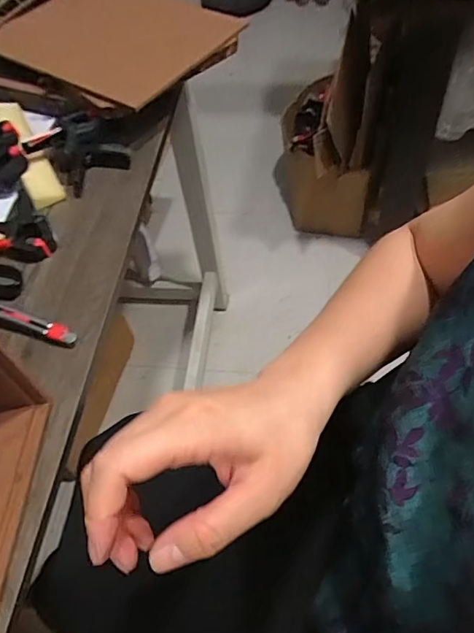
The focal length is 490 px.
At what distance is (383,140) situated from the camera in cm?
129.5

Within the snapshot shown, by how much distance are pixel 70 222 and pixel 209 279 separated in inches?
26.98

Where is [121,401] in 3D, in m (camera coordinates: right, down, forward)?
(-0.297, 0.223, 1.266)

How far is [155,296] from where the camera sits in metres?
1.435

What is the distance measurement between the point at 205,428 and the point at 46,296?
1.212 feet

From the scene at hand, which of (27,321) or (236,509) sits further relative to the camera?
(27,321)

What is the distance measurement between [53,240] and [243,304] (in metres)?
0.835

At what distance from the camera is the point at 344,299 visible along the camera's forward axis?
1.194 feet

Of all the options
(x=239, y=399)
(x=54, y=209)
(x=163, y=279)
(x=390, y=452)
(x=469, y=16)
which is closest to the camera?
(x=239, y=399)

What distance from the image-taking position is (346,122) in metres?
1.202

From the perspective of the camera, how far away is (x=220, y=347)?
1.325m

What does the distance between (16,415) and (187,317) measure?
101.8 centimetres

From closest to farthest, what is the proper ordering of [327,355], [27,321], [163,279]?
[327,355], [27,321], [163,279]

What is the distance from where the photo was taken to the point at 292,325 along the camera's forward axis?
1.395 m

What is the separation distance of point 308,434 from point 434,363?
0.079m

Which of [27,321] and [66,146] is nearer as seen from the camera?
[27,321]

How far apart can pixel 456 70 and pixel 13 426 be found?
1.078 m

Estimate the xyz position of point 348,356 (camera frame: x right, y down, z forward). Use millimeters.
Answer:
(73, 27, 317)

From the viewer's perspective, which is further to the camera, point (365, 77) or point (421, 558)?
point (365, 77)

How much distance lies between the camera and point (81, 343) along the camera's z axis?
0.500 meters

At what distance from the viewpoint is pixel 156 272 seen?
1.372 metres

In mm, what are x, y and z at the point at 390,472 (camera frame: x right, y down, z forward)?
(87, 89, 272)

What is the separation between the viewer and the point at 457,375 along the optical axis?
0.254 meters
